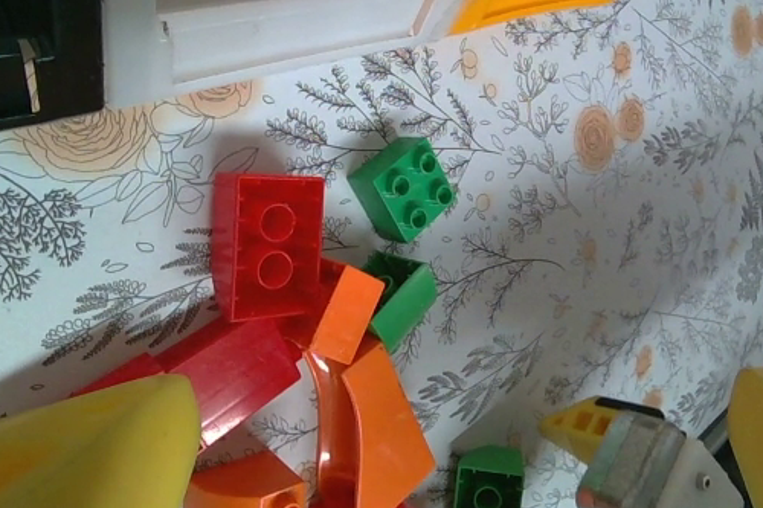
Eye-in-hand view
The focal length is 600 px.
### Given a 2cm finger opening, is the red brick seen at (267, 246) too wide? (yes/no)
yes

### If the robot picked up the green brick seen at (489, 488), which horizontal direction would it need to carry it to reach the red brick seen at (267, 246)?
left

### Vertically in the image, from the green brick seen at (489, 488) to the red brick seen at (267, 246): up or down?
up

